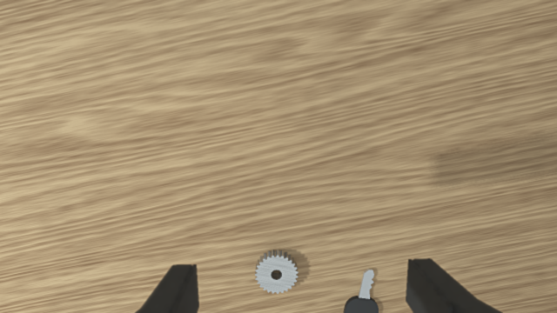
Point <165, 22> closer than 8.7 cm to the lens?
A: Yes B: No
B

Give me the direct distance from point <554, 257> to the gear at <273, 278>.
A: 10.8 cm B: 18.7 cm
B

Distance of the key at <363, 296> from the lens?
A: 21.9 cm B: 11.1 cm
A

